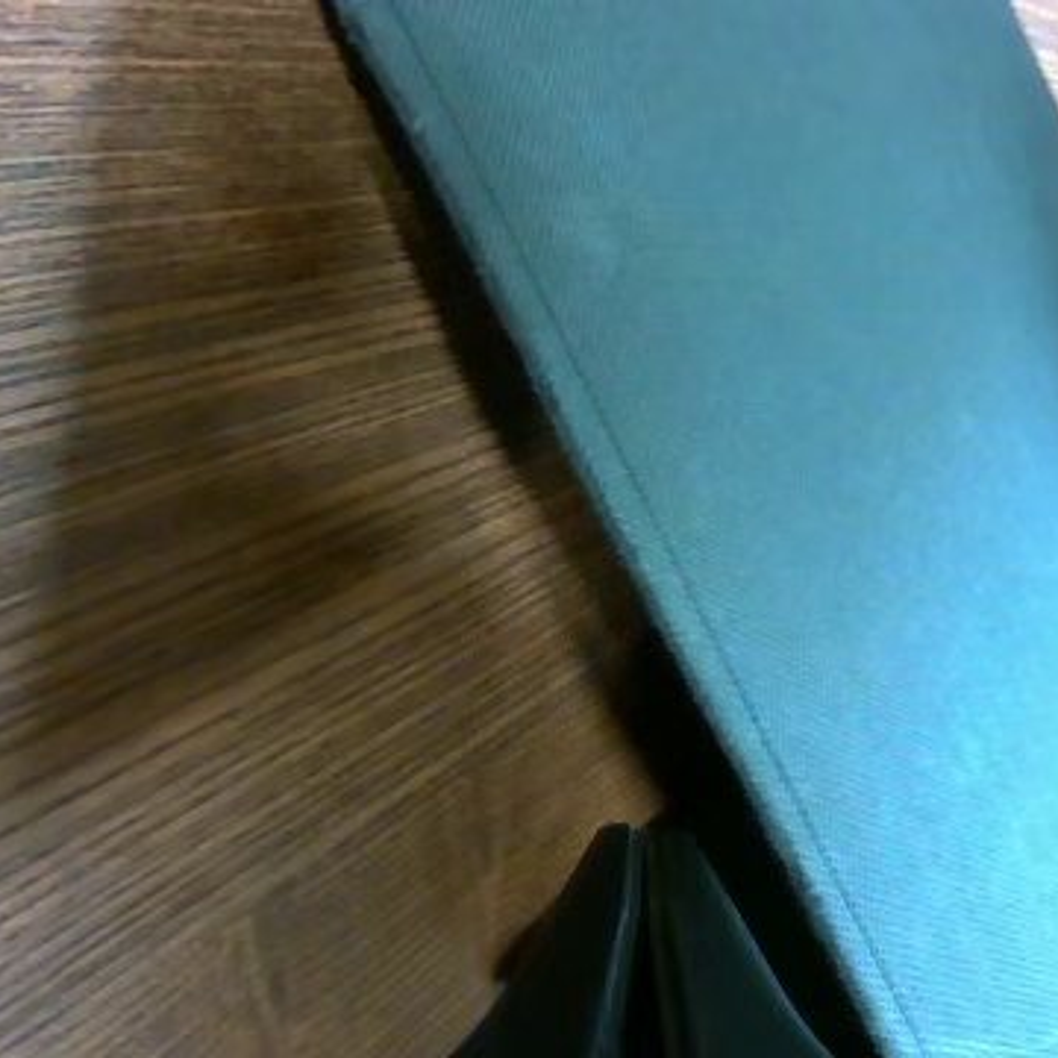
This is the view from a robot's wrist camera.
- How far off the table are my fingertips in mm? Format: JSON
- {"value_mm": 50}
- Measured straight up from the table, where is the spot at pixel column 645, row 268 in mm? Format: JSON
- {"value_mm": 32}
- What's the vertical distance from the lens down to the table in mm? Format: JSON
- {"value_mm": 104}
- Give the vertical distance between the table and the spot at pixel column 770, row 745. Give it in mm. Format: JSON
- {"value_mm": 55}
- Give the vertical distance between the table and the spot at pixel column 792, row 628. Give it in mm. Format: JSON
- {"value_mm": 52}
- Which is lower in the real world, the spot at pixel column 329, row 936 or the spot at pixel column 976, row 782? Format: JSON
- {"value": "spot at pixel column 329, row 936"}
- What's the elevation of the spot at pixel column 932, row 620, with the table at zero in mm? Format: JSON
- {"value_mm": 57}
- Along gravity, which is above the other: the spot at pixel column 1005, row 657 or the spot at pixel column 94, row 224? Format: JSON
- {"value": "spot at pixel column 1005, row 657"}
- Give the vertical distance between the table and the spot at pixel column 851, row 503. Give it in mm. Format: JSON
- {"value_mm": 49}
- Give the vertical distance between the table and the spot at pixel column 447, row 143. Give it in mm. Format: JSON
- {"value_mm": 21}
